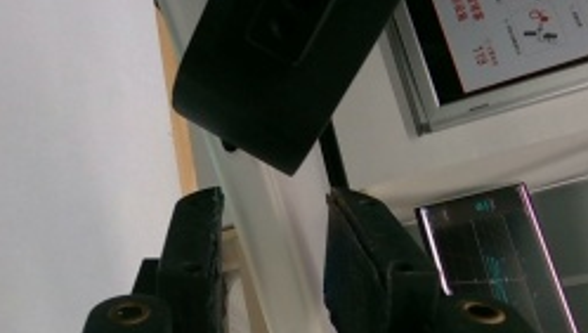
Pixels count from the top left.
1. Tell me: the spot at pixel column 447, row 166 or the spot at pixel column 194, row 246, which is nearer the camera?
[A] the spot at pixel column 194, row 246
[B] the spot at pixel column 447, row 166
A
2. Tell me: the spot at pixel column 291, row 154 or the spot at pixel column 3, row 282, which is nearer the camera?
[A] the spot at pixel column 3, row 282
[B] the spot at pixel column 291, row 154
B
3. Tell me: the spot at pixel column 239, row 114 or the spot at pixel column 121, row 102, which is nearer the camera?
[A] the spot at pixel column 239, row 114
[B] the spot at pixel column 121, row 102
A
